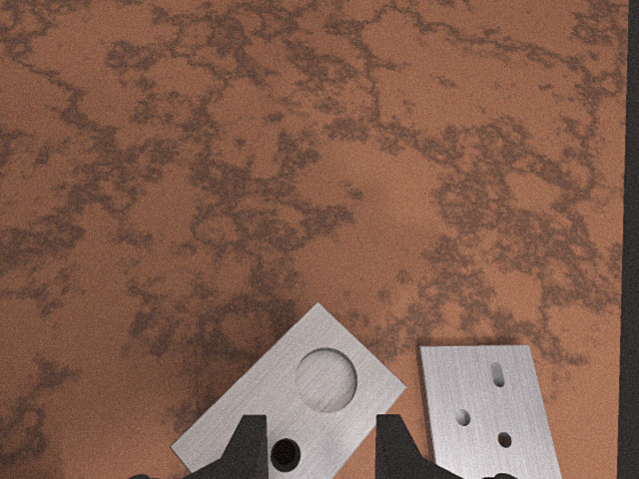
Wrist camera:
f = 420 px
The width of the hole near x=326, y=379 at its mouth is 2.5 centimeters.
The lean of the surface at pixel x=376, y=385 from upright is 90 degrees.
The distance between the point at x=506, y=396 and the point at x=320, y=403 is 10.8 centimeters.
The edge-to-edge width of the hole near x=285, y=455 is 1.1 centimeters.
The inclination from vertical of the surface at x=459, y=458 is 90 degrees.
